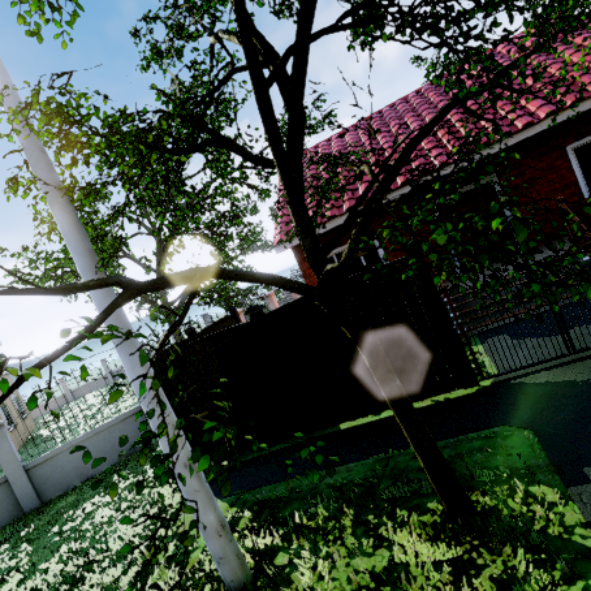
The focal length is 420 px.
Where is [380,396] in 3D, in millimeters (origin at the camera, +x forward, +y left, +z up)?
(7270, -1463, -1760)

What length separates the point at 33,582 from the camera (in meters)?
6.98

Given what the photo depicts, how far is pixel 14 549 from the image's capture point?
8.41m

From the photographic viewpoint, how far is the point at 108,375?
35456 mm

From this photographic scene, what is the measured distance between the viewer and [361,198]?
135 inches

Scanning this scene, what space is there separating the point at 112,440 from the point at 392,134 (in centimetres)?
1282

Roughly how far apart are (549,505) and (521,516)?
0.36 meters

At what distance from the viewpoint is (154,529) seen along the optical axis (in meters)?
6.84

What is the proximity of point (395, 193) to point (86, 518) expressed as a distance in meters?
10.6

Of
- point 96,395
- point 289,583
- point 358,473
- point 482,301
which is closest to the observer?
point 482,301

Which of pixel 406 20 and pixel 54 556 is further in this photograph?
pixel 54 556

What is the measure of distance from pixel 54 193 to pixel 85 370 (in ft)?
11.3

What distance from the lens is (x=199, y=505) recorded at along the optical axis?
4388mm

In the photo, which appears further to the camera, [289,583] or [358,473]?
[358,473]

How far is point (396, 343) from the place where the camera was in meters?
7.04

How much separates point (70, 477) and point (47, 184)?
399 inches

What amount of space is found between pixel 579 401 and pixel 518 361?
1792mm

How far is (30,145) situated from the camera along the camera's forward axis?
164 inches

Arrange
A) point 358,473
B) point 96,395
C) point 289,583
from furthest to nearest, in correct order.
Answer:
point 96,395, point 358,473, point 289,583

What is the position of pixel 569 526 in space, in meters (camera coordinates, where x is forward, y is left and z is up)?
(3.79, -2.44, -2.07)

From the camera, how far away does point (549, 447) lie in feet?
15.8

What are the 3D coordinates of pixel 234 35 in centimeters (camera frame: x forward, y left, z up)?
(450, 66, 277)

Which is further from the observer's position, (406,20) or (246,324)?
(246,324)
